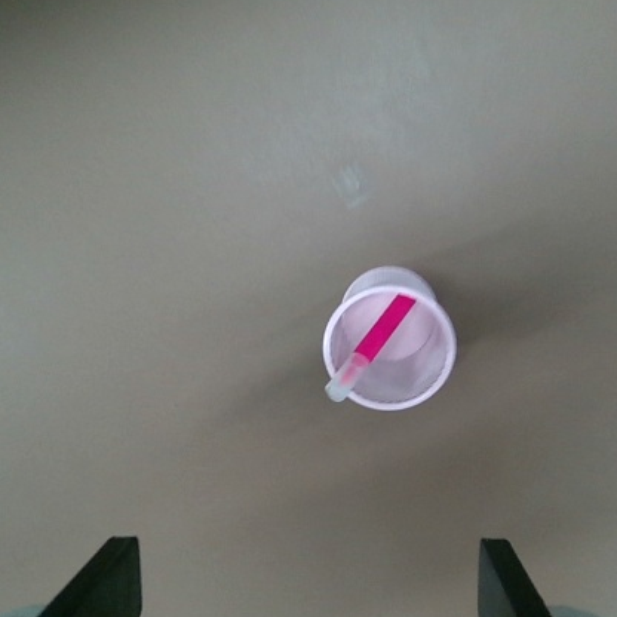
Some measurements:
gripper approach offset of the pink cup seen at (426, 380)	10.1 inches.
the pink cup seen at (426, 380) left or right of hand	Right.
